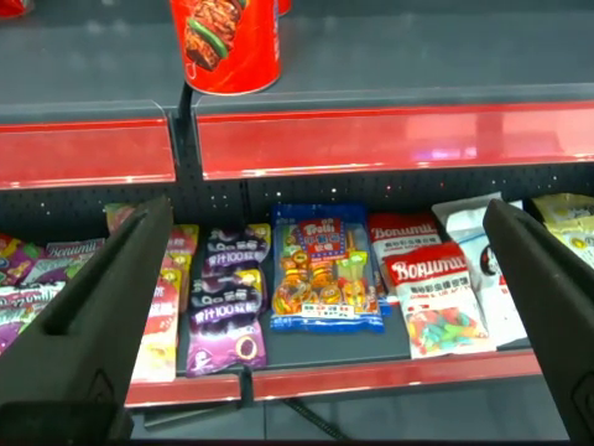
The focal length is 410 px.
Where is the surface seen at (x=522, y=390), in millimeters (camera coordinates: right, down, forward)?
(528, 392, 918)

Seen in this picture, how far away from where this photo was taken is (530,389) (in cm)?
92.1

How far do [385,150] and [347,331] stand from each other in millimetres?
375

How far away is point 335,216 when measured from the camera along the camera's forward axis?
26.92 inches

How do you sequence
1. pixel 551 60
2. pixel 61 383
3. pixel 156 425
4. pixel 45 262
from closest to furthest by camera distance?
pixel 61 383 → pixel 551 60 → pixel 45 262 → pixel 156 425

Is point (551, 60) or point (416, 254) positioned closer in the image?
point (551, 60)

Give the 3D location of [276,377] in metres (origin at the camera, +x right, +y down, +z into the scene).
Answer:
(-0.027, 0.211, 0.543)

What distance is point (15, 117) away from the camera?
0.24 m

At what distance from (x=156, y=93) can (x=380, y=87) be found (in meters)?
0.14

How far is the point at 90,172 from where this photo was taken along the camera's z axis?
0.25m

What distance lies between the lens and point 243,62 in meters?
0.24

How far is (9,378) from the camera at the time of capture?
70 millimetres

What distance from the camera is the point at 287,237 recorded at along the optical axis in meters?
0.65

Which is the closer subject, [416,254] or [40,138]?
[40,138]

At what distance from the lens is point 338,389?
0.56 metres

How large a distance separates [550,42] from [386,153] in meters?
0.18

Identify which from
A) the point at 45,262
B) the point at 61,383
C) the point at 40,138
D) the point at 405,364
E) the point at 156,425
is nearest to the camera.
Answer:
the point at 61,383

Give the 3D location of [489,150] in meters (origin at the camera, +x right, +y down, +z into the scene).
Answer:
(0.126, -0.047, 0.260)

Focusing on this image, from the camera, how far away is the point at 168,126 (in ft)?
0.81

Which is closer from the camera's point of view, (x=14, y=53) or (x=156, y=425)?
(x=14, y=53)

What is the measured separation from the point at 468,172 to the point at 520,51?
43.9cm

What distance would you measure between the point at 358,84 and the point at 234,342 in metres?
0.41

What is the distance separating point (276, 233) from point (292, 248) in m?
0.04
